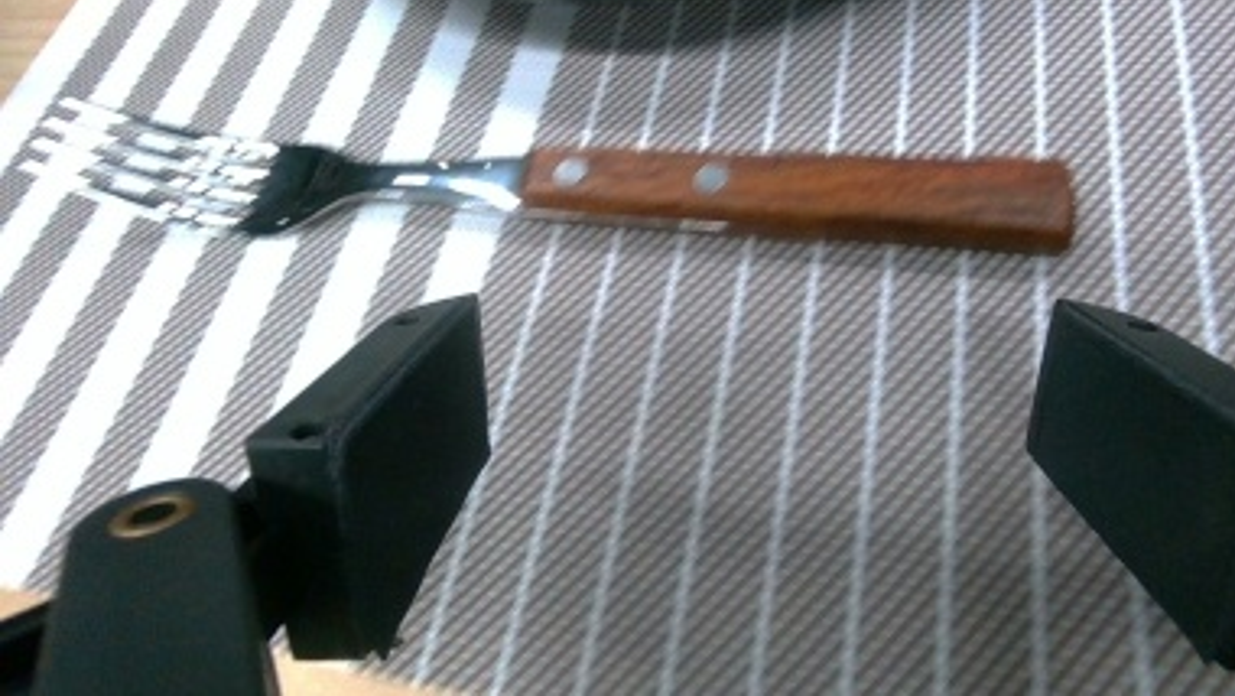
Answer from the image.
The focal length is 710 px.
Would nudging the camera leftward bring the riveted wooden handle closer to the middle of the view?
no
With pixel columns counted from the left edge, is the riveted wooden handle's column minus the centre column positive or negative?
positive
